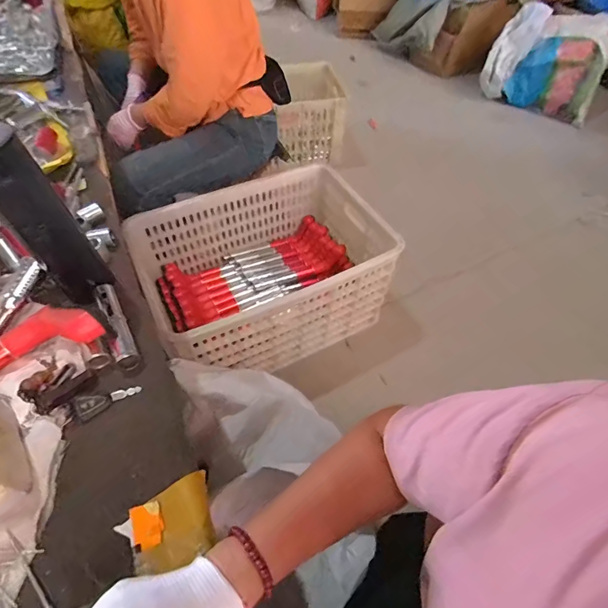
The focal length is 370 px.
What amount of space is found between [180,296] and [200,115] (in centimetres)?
52.0

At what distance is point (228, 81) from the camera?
998mm

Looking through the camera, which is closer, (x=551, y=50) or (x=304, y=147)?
(x=304, y=147)

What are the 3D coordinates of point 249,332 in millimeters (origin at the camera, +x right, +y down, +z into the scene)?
(-130, 68, 876)

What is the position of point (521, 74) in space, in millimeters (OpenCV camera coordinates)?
(1264, -1334, 2120)

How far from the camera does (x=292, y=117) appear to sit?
1.588m

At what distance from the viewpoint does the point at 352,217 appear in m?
1.097

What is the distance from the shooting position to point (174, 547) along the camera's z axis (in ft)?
1.111

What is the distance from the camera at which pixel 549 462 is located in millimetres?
194

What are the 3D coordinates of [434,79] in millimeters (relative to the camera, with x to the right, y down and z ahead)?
(875, -1503, 2443)

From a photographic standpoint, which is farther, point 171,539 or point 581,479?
point 171,539

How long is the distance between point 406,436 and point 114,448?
30.5 cm

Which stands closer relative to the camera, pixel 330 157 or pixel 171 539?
pixel 171 539

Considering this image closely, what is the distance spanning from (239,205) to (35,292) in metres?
0.745

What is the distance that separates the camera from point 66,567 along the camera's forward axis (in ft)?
1.087

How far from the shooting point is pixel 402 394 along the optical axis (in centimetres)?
80.7

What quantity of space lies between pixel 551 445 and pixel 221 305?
3.363 feet

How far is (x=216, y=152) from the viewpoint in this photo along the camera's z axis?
111.7 centimetres

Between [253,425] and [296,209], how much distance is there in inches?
32.37

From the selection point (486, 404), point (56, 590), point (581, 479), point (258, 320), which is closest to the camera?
point (581, 479)

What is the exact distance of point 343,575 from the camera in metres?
0.590

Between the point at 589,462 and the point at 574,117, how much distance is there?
8.566 ft

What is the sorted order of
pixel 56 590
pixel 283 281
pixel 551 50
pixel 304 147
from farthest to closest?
pixel 551 50 → pixel 304 147 → pixel 283 281 → pixel 56 590
